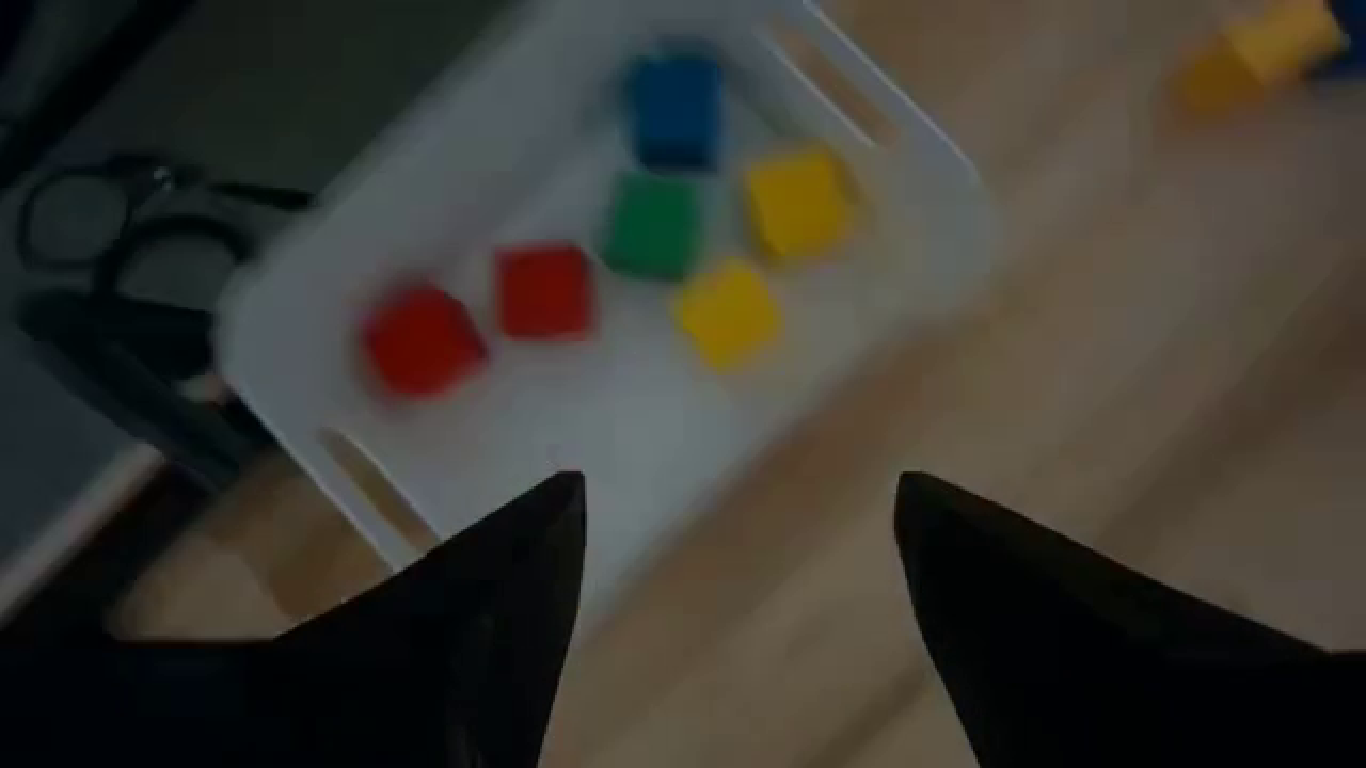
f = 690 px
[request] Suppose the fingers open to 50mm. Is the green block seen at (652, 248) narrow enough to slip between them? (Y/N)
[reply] Y.
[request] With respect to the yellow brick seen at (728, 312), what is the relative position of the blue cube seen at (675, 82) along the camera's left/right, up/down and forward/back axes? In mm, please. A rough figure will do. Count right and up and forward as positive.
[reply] [-18, 78, 0]
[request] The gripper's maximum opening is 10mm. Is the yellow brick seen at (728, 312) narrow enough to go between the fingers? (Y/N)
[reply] N.
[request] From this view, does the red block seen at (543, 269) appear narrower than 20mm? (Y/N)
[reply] N.
